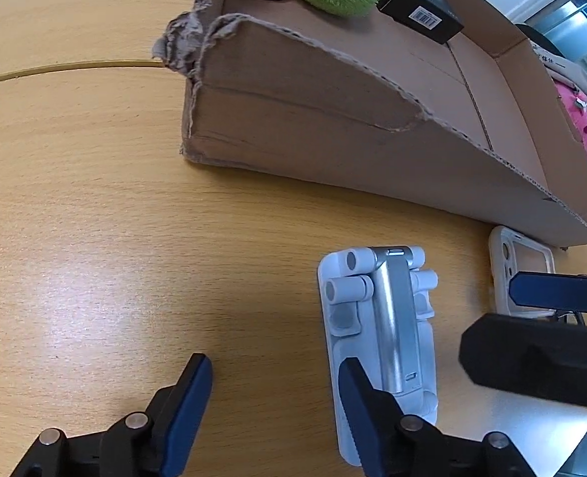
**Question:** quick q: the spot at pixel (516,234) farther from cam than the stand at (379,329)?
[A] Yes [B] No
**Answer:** A

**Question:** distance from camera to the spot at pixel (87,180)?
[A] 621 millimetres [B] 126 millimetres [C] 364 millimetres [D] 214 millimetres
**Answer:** B

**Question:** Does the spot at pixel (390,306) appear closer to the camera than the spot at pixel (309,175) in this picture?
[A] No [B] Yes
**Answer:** B

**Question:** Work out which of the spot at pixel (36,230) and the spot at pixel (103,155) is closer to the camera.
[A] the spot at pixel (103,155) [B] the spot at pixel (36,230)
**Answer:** B

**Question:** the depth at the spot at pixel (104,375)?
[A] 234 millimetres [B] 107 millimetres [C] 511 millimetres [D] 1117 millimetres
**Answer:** B

